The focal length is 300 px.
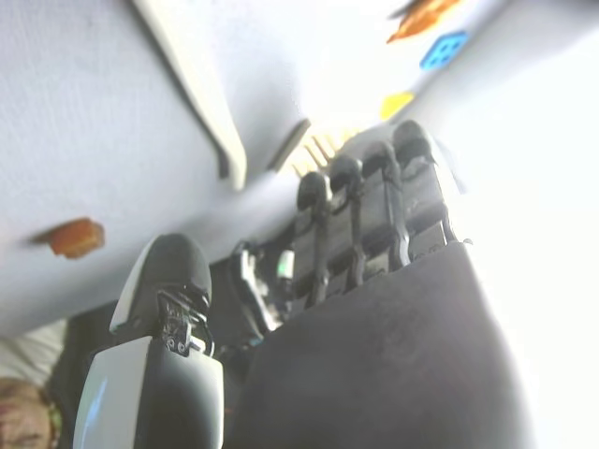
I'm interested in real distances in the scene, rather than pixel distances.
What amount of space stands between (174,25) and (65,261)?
0.35 metres

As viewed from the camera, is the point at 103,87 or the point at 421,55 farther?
the point at 421,55

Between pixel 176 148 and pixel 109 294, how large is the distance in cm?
46.7

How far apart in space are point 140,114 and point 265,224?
48.2cm

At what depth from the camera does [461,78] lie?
1.289 feet

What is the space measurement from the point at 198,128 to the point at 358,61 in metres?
0.16

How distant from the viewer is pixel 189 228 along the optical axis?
0.49 metres

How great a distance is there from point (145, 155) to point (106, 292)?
43.6 cm

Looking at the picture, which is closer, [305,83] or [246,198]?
[305,83]

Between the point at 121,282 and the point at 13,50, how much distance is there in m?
0.51

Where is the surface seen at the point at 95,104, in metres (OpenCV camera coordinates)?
(-0.143, -0.083, 0.194)

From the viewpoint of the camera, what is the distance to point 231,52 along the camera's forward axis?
0.680ft

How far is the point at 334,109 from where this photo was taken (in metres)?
0.35

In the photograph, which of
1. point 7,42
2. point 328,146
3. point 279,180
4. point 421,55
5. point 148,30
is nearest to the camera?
point 7,42

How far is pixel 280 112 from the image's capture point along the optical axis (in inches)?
11.96

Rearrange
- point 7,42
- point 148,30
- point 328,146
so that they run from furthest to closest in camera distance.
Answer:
point 328,146
point 148,30
point 7,42

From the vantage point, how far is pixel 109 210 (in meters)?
0.32

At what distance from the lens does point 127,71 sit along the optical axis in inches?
7.25

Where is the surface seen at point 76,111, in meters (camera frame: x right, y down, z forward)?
(-0.154, -0.078, 0.192)

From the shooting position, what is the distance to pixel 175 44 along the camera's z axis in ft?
0.57

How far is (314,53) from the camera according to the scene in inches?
9.78

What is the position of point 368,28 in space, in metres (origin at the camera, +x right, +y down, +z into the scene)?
(0.042, -0.169, 0.249)

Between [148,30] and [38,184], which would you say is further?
[38,184]
